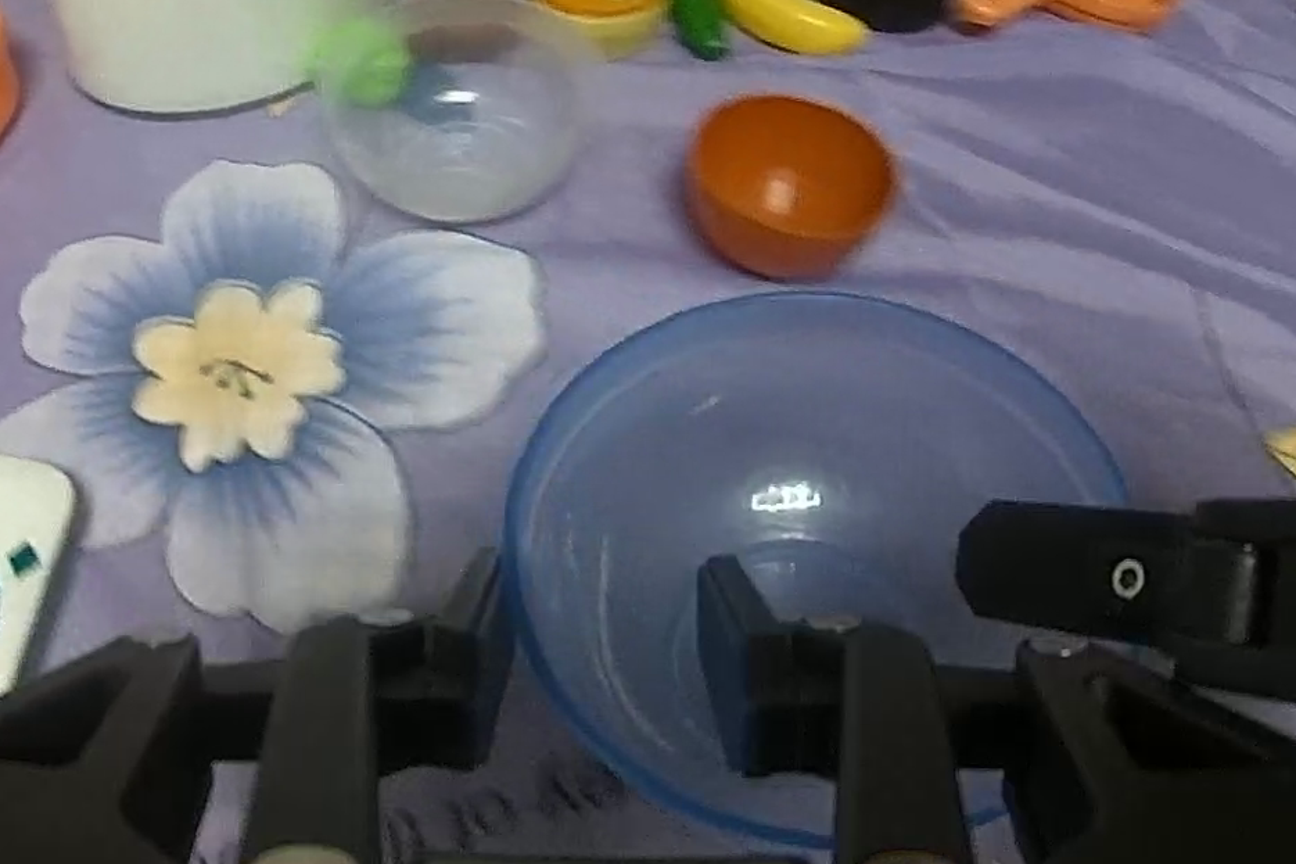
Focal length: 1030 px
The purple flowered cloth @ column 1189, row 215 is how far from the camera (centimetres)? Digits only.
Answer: 35.4
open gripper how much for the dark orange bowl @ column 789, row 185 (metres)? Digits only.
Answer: 0.062
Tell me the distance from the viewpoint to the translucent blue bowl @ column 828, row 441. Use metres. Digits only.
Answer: 0.171
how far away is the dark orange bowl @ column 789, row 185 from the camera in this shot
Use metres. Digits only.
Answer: 0.331
